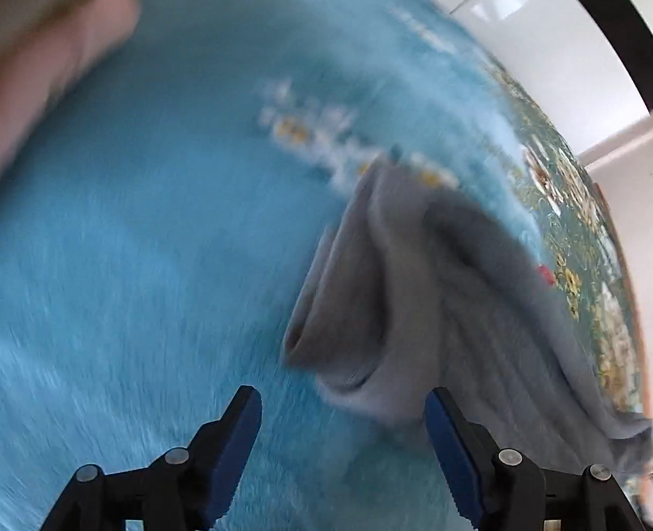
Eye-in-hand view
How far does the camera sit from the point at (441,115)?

0.364 meters

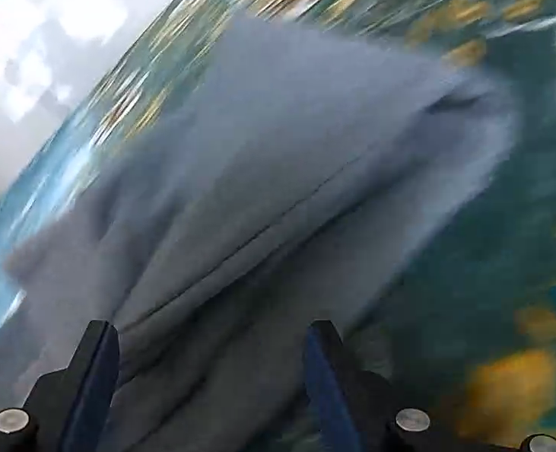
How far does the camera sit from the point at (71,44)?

1.612 meters

